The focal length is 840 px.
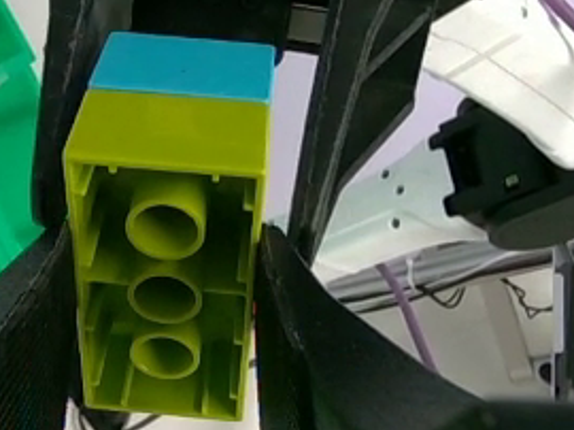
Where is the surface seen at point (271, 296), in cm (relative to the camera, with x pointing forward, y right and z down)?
(11.4, -0.2, 1.1)

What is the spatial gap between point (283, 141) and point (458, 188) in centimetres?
42.9

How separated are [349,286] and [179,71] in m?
0.892

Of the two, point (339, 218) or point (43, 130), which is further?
point (339, 218)

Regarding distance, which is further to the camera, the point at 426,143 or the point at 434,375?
the point at 426,143

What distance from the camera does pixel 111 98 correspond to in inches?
5.28

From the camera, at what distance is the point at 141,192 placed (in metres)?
0.129

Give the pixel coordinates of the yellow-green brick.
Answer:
(166, 258)

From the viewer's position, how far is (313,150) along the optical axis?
0.152m

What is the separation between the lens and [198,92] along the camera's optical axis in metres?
0.138

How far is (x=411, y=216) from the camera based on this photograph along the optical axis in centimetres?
54.1

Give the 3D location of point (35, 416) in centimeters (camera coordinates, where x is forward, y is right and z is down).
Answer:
(10.2, -3.1, 2.5)

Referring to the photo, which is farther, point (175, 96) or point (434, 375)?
point (175, 96)

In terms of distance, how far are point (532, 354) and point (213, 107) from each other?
988mm

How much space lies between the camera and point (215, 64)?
144mm

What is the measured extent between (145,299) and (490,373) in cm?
98.7

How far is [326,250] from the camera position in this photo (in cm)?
58.2

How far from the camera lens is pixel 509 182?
501mm
